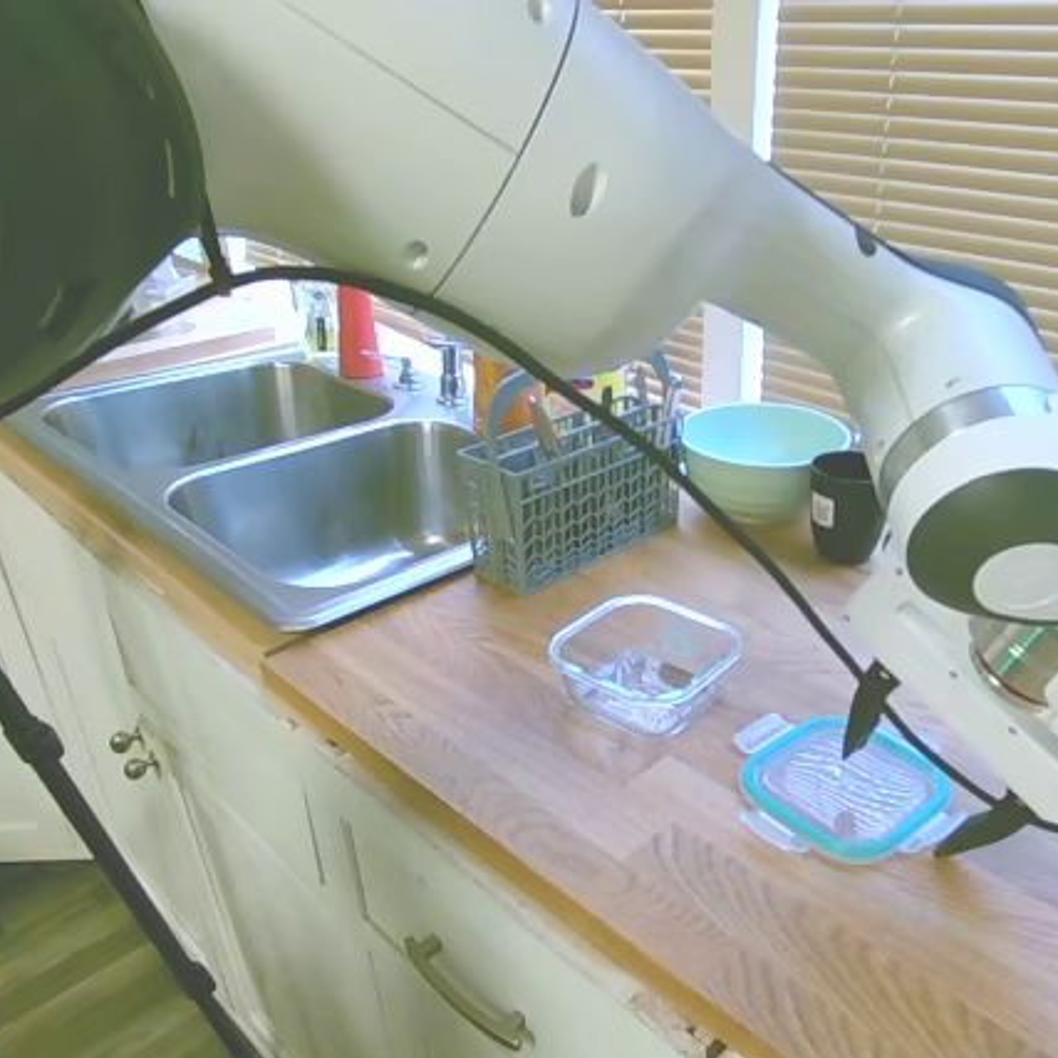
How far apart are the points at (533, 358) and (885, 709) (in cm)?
39.0
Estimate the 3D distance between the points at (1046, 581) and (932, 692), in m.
0.182
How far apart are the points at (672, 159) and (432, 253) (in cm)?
7.2
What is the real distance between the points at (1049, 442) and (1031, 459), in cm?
1.2
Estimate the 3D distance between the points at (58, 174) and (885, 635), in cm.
47.8
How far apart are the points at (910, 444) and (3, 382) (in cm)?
32.2
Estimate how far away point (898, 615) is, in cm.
56.5
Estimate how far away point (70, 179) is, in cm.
19.0
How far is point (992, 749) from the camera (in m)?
0.547
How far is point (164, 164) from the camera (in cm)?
21.4
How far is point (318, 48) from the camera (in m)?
0.228
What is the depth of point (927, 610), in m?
0.550
